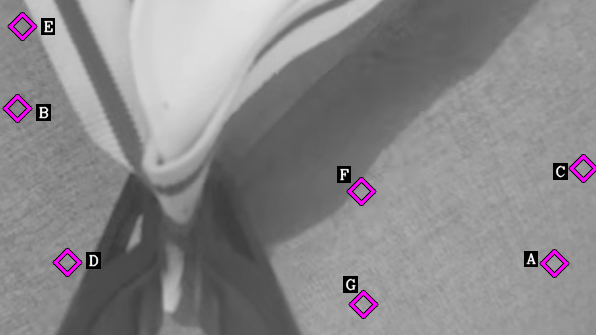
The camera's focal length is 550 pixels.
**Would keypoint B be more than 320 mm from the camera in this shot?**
no

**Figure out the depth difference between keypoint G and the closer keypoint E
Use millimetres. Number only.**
47

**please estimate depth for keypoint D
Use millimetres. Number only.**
141

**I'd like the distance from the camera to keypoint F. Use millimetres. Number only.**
162

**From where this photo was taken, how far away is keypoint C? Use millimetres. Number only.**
186

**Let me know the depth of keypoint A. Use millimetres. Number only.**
193

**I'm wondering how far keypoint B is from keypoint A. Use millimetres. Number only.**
170

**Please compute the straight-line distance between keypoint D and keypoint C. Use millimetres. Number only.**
157

